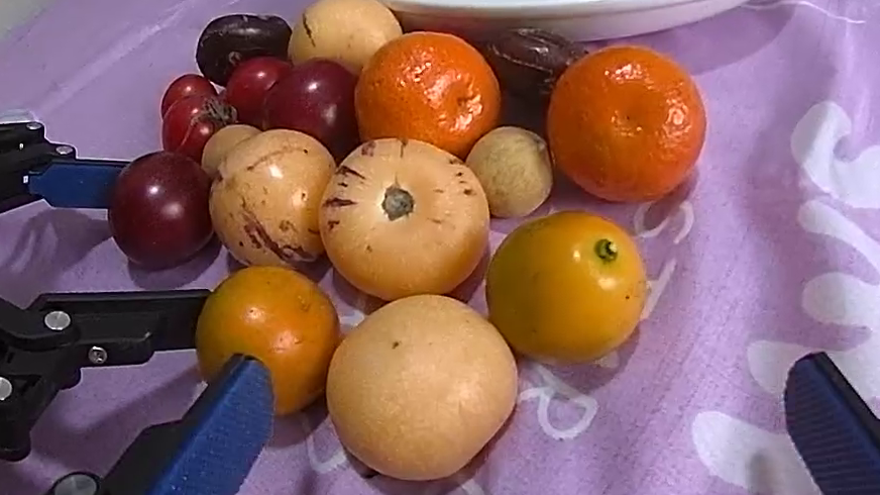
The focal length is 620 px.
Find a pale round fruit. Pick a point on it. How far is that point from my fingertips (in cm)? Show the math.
Where the fingertips would meet: at (533, 357), depth ≈ 12.9 cm
Pale round fruit: at (421, 384), depth ≈ 12.7 cm
Forward = object depth − fingertip depth = 12.7 − 12.9 = -0.2 cm
Right of the fingertips ≈ -2.4 cm
Down from the fingertips ≈ 0.6 cm
Distance = √(forward² + right² + down²) = √((-0.2)² + (-2.4)² + 0.6²) = 2.5 cm
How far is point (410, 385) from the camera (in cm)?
12.7
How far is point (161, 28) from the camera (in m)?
0.348
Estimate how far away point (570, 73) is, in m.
0.183
